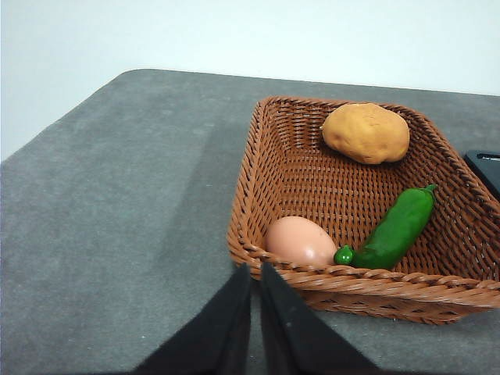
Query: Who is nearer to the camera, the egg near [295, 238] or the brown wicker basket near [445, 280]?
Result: the brown wicker basket
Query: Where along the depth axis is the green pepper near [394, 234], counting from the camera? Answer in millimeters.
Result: ~265 mm
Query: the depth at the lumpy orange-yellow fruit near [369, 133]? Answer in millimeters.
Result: ~371 mm
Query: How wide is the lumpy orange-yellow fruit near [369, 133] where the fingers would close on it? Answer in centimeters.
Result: ~6 cm
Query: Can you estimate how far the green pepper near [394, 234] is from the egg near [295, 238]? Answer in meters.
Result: ~0.08 m
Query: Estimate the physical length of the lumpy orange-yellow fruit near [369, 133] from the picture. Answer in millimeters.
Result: ~91 mm
